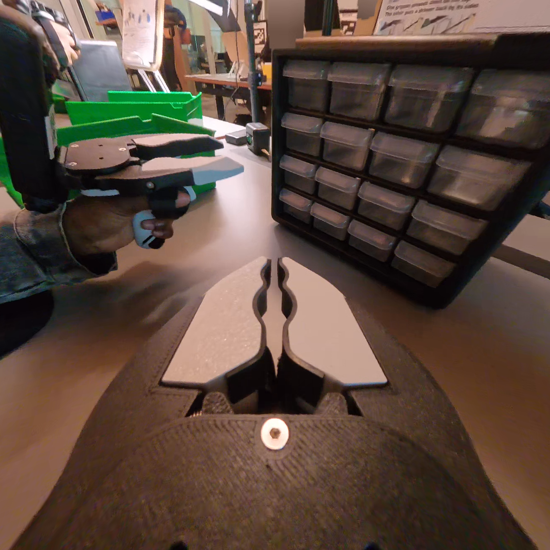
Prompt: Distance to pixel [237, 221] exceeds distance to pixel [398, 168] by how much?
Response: 16.7 cm

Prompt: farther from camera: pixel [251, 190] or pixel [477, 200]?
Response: Pixel [251, 190]

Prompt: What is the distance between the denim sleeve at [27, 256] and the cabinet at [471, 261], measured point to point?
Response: 40.2 cm

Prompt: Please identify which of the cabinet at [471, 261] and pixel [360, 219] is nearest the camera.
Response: The cabinet at [471, 261]

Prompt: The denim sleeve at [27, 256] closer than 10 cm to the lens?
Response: Nope

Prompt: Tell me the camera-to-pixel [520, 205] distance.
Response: 16.7 cm

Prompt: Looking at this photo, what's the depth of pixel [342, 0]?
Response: 312.7 cm

